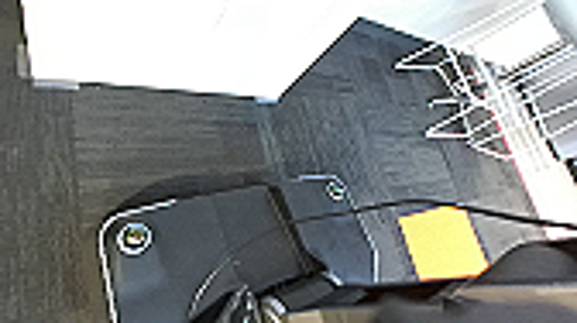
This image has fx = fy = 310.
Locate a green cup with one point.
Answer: Can't see any green cup
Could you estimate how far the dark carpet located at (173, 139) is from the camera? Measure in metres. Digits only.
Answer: 0.97
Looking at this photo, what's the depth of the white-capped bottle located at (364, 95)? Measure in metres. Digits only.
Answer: Not in view
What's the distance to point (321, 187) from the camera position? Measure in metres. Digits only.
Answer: 0.88
